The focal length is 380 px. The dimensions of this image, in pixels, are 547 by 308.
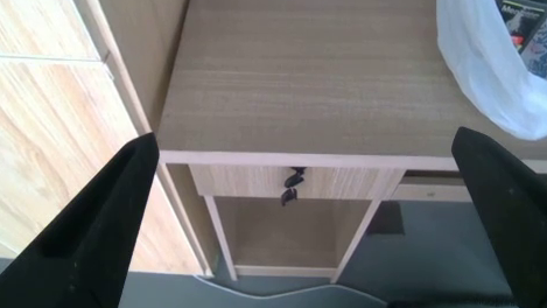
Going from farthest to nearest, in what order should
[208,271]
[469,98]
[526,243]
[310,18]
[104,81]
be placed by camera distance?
[208,271], [310,18], [469,98], [104,81], [526,243]

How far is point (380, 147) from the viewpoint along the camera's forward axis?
45.9cm

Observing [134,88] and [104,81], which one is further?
[134,88]

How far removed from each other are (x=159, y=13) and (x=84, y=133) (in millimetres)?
182

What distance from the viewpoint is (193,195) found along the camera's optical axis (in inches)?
28.68

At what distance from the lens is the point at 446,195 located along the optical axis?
22.81 inches

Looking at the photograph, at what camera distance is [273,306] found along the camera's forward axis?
3.374 feet

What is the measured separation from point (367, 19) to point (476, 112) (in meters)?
0.22

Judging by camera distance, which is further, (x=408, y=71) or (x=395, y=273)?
(x=395, y=273)

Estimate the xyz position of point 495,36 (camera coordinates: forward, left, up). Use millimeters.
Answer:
(424, -243, 128)

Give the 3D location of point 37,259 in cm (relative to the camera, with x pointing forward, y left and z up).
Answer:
(7.9, 4.9, -2.2)

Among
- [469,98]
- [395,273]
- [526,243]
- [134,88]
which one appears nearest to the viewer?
[526,243]

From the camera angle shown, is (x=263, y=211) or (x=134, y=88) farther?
(x=263, y=211)

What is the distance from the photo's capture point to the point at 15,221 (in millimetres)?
762

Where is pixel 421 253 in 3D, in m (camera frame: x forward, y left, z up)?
(1.121, -0.433, -0.293)

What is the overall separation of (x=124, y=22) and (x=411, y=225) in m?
1.03

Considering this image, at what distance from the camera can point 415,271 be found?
3.580 ft

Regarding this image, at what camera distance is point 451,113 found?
49.3 cm

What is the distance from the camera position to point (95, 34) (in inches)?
13.90

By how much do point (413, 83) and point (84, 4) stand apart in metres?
0.40

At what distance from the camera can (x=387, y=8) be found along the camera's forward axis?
610mm

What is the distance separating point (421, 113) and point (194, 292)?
2.651ft

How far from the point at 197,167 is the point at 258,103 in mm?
117
